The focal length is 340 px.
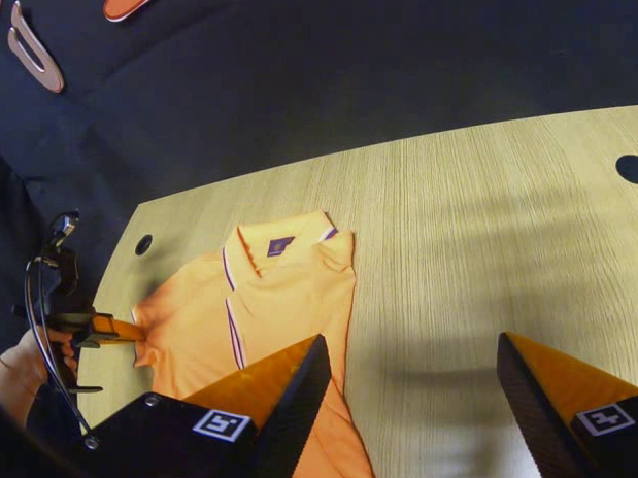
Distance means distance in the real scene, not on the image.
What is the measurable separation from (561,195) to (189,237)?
57.8cm

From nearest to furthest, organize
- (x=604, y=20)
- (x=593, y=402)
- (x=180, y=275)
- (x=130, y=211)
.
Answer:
(x=593, y=402), (x=604, y=20), (x=180, y=275), (x=130, y=211)

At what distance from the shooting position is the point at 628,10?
0.154 meters

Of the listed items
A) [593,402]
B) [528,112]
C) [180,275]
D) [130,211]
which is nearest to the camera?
[593,402]

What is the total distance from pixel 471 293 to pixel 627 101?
0.417 metres

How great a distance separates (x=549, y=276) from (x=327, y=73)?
36.9 cm

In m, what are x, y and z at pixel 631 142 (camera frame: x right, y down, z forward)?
(0.400, -0.136, 0.268)

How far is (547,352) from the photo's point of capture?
105 mm

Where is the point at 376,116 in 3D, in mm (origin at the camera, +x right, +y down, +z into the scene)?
(76, -197, 435)

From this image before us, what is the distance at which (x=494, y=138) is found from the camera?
1.276 ft

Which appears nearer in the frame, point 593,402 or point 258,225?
point 593,402

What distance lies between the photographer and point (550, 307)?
23.8 centimetres

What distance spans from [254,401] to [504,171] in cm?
38.6

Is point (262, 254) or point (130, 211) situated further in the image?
point (130, 211)

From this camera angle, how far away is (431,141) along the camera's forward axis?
17.38 inches

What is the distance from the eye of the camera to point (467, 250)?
1.037ft

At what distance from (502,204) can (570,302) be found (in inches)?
5.93

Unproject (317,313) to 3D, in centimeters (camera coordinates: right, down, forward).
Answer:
(-0.4, 9.1, 35.1)

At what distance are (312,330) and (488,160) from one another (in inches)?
12.57

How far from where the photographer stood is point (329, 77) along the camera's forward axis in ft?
1.227

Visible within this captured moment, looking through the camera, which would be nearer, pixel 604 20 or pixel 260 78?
pixel 604 20

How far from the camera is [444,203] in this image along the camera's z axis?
14.42 inches

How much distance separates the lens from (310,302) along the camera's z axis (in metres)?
0.363
